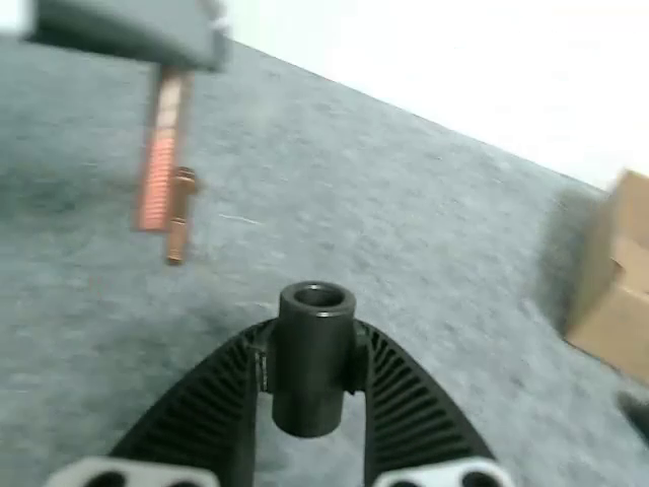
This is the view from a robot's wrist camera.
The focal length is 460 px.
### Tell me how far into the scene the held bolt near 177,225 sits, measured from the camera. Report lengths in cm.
around 27.0 cm

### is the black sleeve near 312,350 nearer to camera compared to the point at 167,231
yes

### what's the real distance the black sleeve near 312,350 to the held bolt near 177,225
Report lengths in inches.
around 7.2 in

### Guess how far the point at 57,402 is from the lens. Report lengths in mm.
around 186 mm

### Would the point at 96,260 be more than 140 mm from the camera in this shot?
yes

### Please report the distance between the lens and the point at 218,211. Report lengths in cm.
around 29.0 cm

